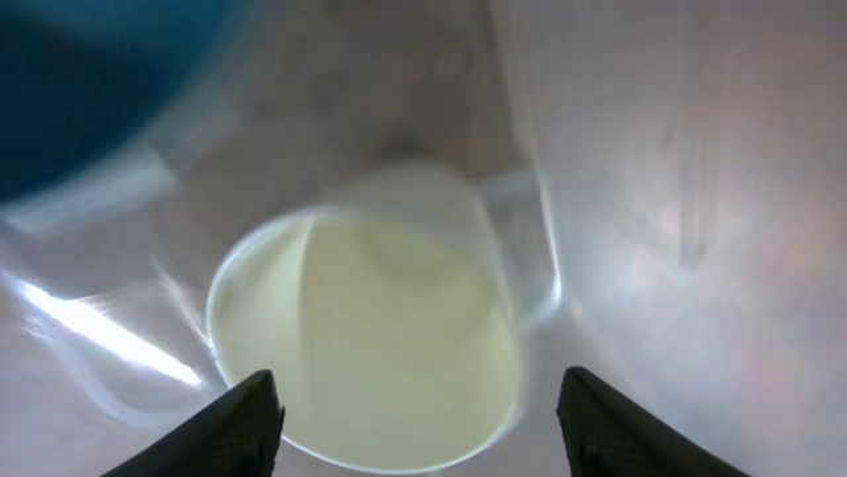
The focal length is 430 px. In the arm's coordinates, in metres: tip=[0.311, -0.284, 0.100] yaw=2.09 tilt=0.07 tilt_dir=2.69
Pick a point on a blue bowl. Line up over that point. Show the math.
Blue bowl: pixel (101, 57)
Going straight down, the gripper lands at: (409, 218)
Error right in the picture: about -0.115 m
Error up in the picture: about 0.066 m
Picture right, in the arm's axes = (cos(yaw), sin(yaw)) = (cos(2.09), sin(2.09)) = (-0.496, 0.868)
Picture up, in the arm's axes = (-sin(yaw), cos(yaw)) = (-0.868, -0.496)
Move = error right * picture right + error up * picture up = -0.115 * (-0.496, 0.868) + 0.066 * (-0.868, -0.496) = (0.000, -0.133) m
Goal = tip + move = (0.311, -0.284) + (0.000, -0.133) = (0.311, -0.417) m
Length of the move = sqrt(0.000^2 + (-0.133)^2) = 0.133 m
Lined up to begin with (within 0.02 m)? 0.133 >= 0.02, so no
